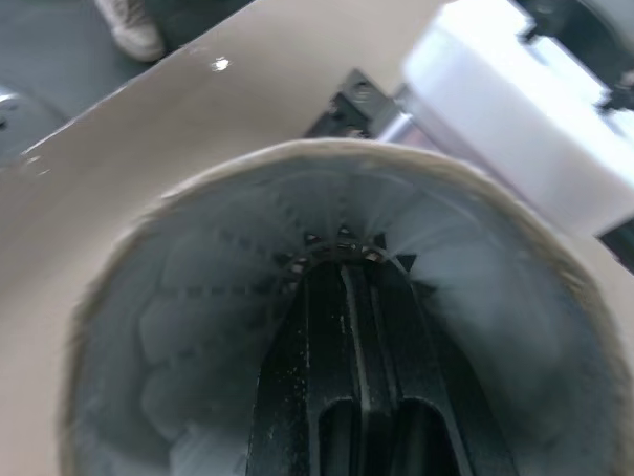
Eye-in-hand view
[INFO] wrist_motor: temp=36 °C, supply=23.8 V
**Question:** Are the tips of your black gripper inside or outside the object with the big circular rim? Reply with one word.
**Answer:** Inside

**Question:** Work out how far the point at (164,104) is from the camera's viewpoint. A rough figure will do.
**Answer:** About 21 centimetres from the camera.

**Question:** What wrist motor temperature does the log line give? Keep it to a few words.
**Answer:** 36 °C

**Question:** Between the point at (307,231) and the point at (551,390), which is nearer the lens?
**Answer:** The nearer one is the point at (551,390).

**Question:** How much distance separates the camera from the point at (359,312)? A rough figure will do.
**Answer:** The point at (359,312) sits about 7 centimetres away.

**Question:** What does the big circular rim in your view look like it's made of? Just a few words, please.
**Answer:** Cardboard or stiff paper

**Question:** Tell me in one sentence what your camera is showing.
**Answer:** My black gripper is reaching down into a round, pale-walled tube with a dotted pattern visible inside, next to a beige surface, with a white object at the upper right and someone's shoe at the top left.

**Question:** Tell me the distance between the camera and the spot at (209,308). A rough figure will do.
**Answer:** Around 8 centimetres.

